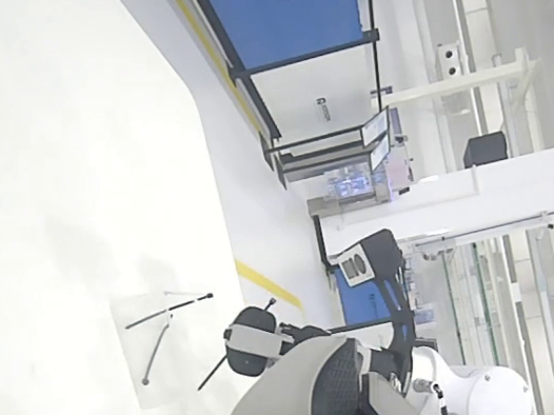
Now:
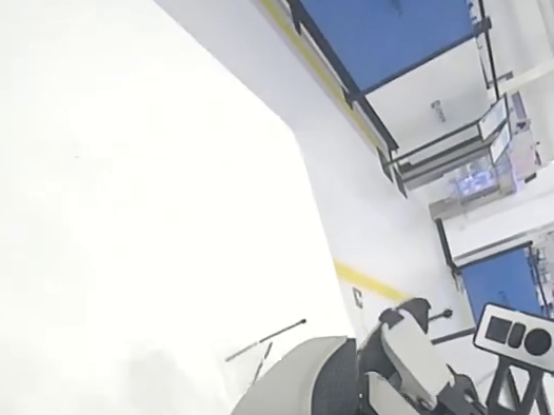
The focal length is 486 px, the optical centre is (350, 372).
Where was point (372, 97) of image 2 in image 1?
[257, 79]
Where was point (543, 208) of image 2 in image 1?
[413, 220]
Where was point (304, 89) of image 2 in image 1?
[188, 57]
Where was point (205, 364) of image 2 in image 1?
[108, 333]
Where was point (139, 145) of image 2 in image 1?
[46, 79]
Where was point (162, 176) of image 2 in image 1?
[69, 118]
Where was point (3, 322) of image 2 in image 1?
out of view
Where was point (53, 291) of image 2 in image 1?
out of view
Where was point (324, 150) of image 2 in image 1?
[205, 126]
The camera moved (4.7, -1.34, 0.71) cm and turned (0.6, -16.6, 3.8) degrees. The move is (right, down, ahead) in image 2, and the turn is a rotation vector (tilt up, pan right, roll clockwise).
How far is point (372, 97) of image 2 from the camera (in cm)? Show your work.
In image 1: (257, 79)
Lens distortion: small
With the camera's turn undone = (257, 79) rotated by (-0.6, 16.6, -3.8) degrees = (381, 93)
Shift in x = 381 - 372 = 9 px, too small to triangulate
Depth ≈ 289.4 cm
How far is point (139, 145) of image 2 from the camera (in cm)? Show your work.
In image 1: (46, 79)
Lens distortion: too large to triangulate
Depth ≈ 39.9 cm
